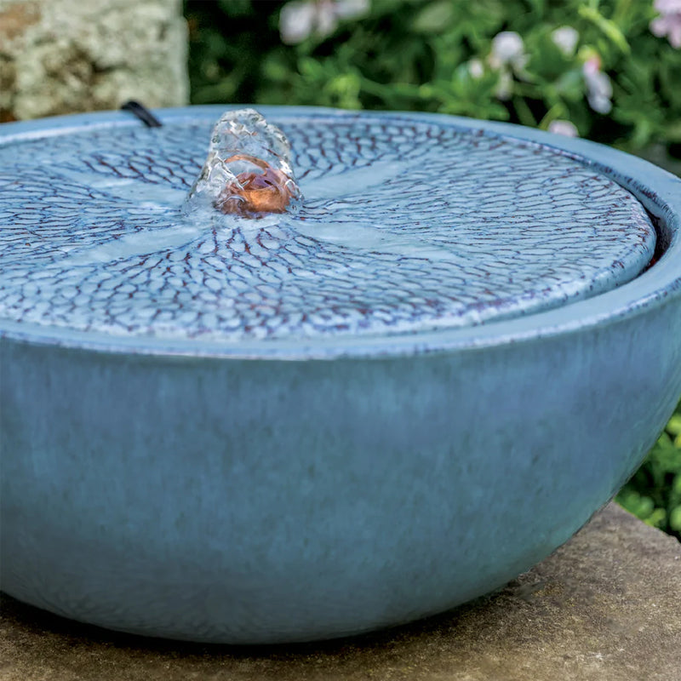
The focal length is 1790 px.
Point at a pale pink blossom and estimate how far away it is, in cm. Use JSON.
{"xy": [597, 85], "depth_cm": 129.5}
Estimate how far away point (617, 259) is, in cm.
80.6
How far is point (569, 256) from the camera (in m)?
0.809
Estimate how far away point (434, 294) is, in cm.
77.1
